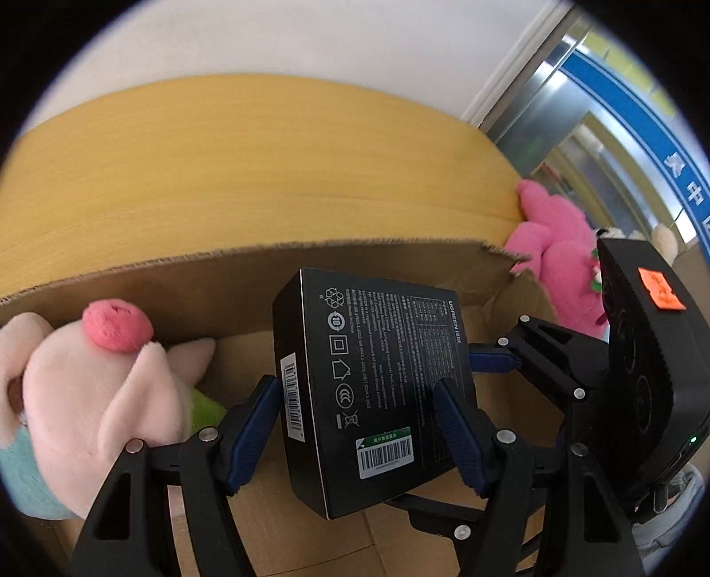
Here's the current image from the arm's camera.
Input: From this vantage point, how far off is the black UGREEN box @ (372, 381)?
Output: 9.8 cm
Input: Let me know the depth of the yellow table @ (265, 168).
Output: 24.2 cm
Input: What's the straight distance from the black UGREEN box @ (372, 381) over to point (515, 174)?
Output: 64.7 cm
Input: So which is further, point (139, 298) or the bright pink plush @ (554, 258)?
Output: the bright pink plush @ (554, 258)
